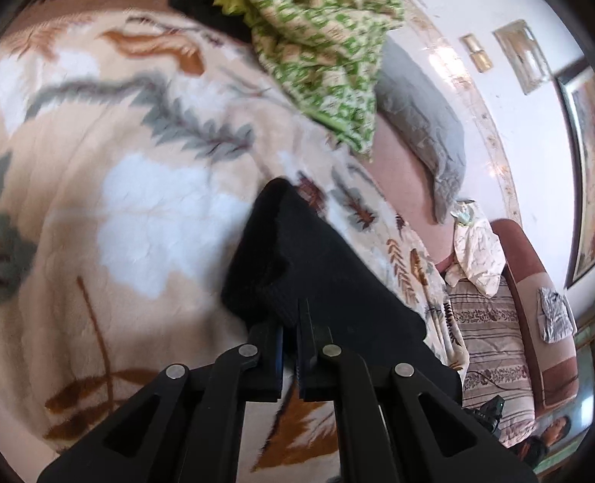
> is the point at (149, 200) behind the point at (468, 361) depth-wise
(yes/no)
No.
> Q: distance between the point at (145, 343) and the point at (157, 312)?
Approx. 0.6 inches.
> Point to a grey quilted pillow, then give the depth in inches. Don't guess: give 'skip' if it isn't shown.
(426, 123), 20.4 inches
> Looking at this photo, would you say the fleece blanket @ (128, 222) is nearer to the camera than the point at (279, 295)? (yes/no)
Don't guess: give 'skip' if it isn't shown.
Yes.
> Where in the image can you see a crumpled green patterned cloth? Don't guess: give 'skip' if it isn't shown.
(331, 58)
